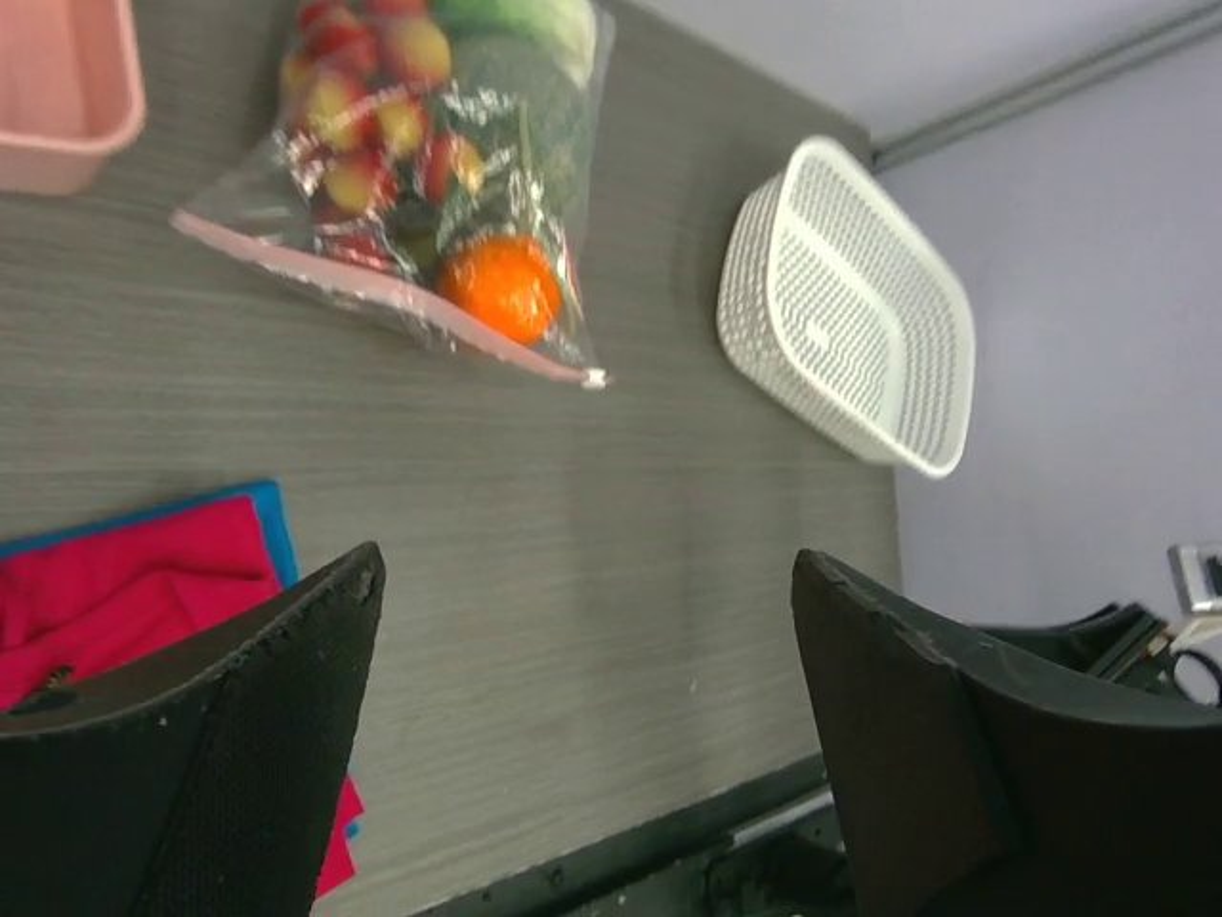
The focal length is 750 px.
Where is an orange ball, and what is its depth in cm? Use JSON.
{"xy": [503, 281], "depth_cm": 43.8}
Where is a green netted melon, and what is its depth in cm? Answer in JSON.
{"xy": [506, 65], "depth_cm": 43.1}
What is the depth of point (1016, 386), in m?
0.83
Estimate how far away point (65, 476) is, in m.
0.37
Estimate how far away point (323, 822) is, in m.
0.11
